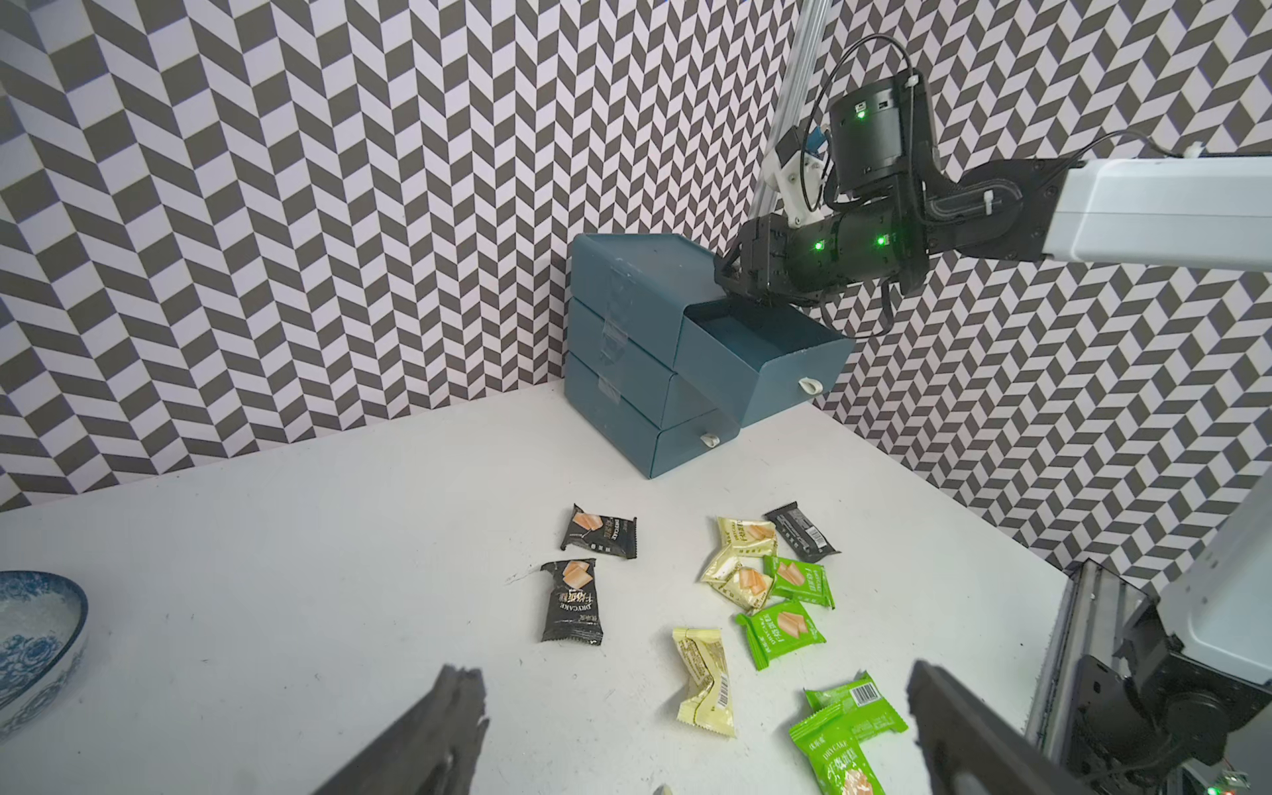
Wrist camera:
(1) How long is the drawer at x=651, y=387 from one end to the other? No need to be exact. Tell me briefly.
Solution: Around 205 mm long.
(2) Give me the depth of the drawer at x=651, y=387. No need to be exact. Tell me briefly.
Solution: Depth: 519 mm.
(3) Estimate the distance between the camera and the black packet at x=801, y=534. No need to be exact. Tell me briefly.
Solution: 557 mm from the camera.
